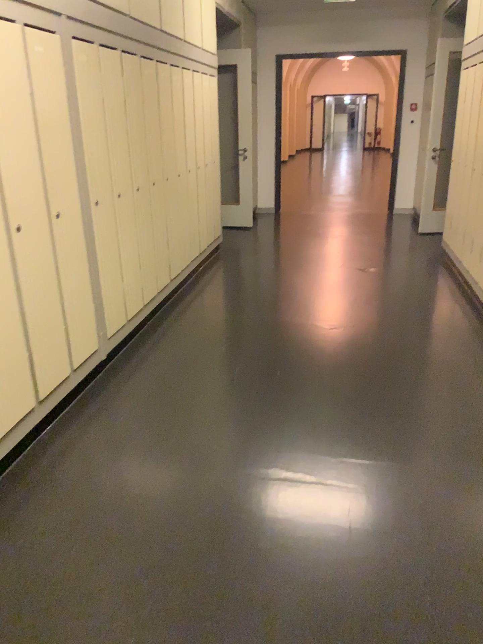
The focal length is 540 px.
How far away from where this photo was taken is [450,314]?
12.9 feet

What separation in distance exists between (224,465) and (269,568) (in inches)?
23.5

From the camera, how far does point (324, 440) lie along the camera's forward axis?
245 centimetres

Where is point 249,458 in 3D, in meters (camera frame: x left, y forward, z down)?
(-0.04, 2.34, 0.62)

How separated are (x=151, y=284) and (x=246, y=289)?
1002 millimetres

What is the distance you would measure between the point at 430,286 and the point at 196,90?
2684 mm

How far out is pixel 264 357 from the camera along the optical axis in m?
3.28

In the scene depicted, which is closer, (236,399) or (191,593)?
(191,593)

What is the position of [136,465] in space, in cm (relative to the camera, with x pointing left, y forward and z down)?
(45, 230, 64)

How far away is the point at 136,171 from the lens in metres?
3.45

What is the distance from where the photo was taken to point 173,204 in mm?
4258

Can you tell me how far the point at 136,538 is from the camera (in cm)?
189

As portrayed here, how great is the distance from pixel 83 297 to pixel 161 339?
0.84 metres

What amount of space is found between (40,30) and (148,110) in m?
1.34

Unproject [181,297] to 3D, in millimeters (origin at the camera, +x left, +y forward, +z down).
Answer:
(486, 4402, -148)

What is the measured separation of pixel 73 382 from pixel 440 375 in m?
2.00

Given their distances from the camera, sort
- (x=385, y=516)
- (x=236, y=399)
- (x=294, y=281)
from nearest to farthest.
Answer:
1. (x=385, y=516)
2. (x=236, y=399)
3. (x=294, y=281)

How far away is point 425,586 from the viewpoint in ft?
5.49

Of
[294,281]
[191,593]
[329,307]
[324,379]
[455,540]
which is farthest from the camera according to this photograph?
[294,281]

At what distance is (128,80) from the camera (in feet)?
10.8

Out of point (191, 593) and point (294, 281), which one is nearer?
point (191, 593)

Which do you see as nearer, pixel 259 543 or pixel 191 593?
pixel 191 593

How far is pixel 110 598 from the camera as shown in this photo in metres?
1.65
